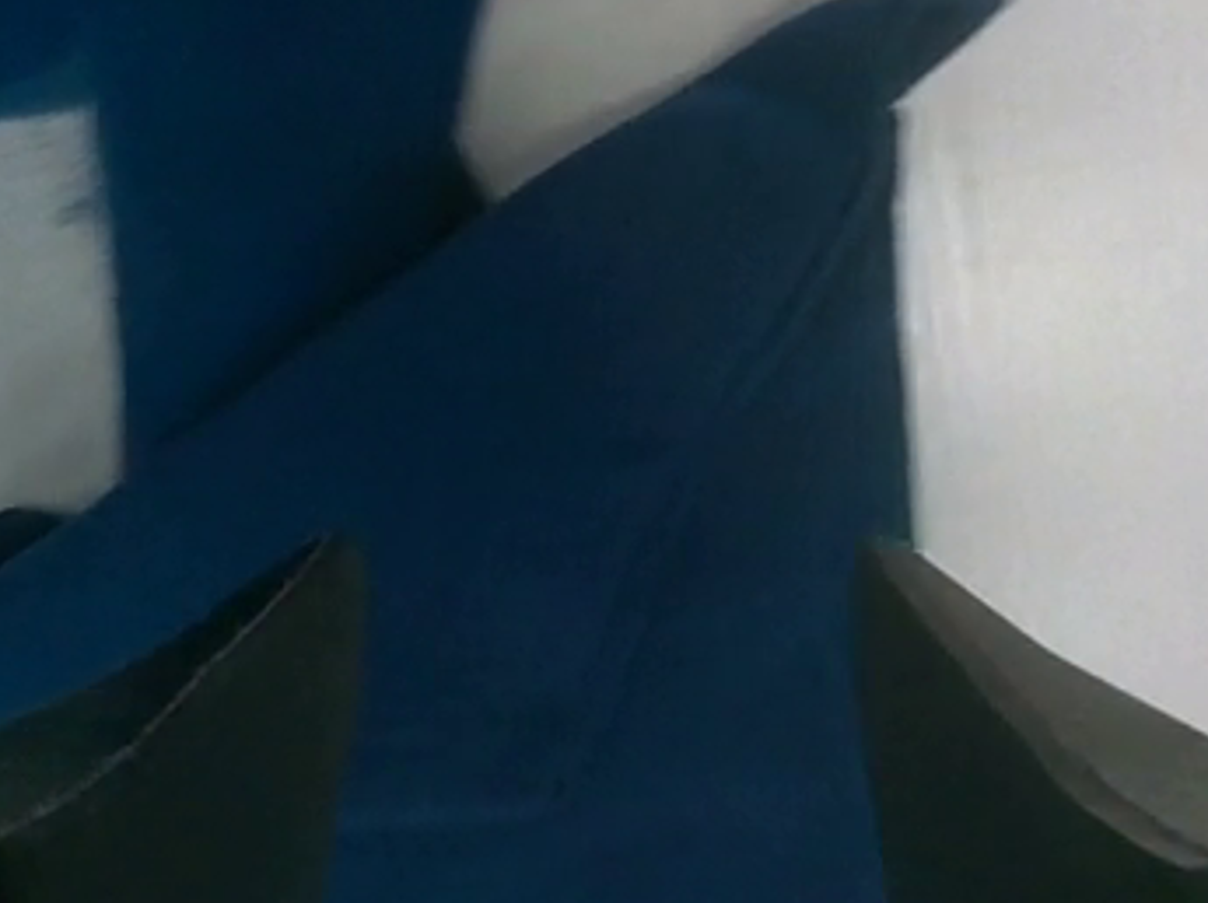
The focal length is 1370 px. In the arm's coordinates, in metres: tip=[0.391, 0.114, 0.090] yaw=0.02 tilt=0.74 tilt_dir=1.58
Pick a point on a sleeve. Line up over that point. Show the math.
Sleeve: at (639, 589)
Spot straight below the gripper: (595, 477)
Offset right in the picture ~ 0.007 m
Offset up in the picture ~ -0.019 m
Picture right, in the arm's axes = (cos(yaw), sin(yaw)) = (cos(0.02), sin(0.02)) = (1.000, 0.020)
Picture up, in the arm's axes = (-sin(yaw), cos(yaw)) = (-0.020, 1.000)
Move = offset right * picture right + offset up * picture up = 0.007 * (1.000, 0.020) + (-0.019) * (-0.020, 1.000) = (0.007, -0.019) m
Target = tip + move = (0.391, 0.114) + (0.007, -0.019) = (0.398, 0.095) m
Length of the move = sqrt(0.007**2 + (-0.019)**2) = 0.02025 m
Lined up already (within 0.02 m)? 0.02025 >= 0.02, so no
